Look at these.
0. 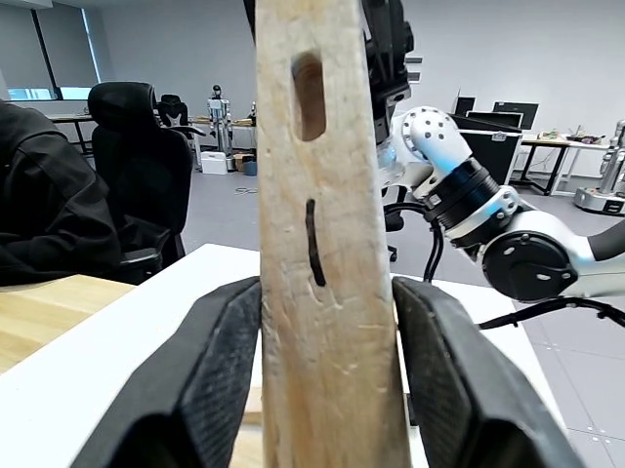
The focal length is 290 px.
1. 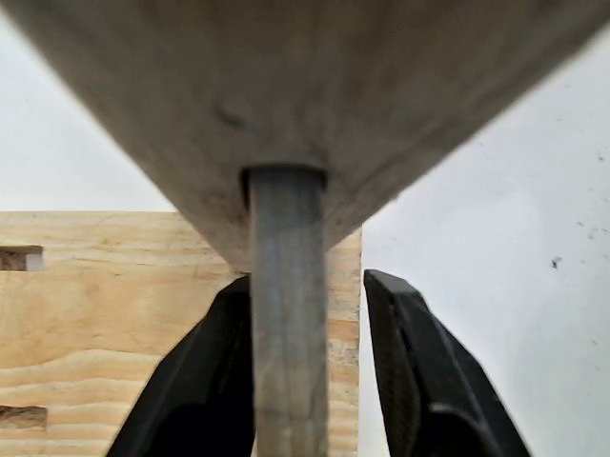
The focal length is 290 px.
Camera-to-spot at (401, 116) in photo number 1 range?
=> Somewhere near 4 centimeters.
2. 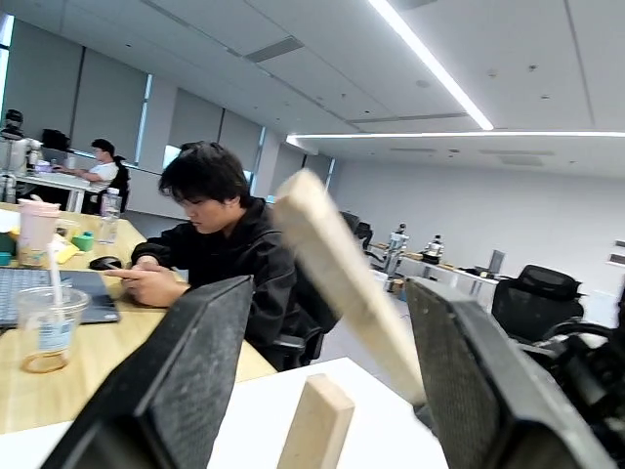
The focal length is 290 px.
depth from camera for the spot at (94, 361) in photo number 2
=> 53 centimeters or so.
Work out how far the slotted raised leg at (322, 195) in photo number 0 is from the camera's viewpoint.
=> It's about 9 centimeters away.
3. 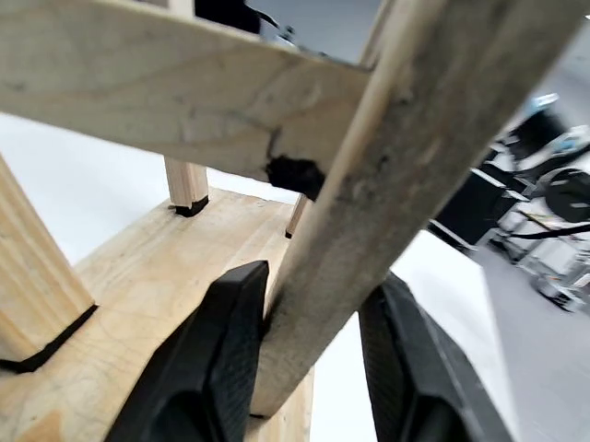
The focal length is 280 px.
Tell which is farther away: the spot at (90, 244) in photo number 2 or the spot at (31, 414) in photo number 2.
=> That's the spot at (90, 244) in photo number 2.
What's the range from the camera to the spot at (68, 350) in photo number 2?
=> Depth: 50 centimeters.
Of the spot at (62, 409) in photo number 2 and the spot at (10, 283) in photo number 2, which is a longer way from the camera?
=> The spot at (10, 283) in photo number 2 lies farther out.
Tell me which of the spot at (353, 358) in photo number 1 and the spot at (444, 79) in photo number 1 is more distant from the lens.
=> Looks like the spot at (353, 358) in photo number 1.
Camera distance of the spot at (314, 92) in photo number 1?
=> Close to 4 centimeters.
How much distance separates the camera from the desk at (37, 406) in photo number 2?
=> 41 centimeters.
